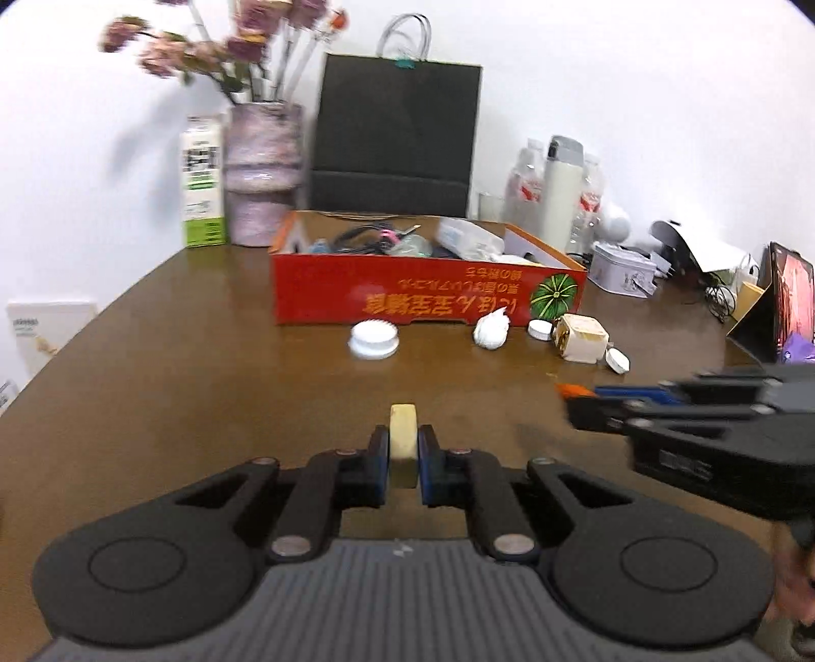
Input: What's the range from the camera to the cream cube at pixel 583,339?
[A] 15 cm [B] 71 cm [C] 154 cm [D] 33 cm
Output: D
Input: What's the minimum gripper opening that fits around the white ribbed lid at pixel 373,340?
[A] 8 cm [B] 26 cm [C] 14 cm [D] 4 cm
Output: D
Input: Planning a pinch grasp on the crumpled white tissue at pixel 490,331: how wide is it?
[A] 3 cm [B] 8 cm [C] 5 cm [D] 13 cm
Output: A
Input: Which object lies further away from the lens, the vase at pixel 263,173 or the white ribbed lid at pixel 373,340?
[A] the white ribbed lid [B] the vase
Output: B
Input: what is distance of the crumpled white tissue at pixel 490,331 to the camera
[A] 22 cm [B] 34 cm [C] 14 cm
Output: B
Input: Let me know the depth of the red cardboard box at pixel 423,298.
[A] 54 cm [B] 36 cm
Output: B
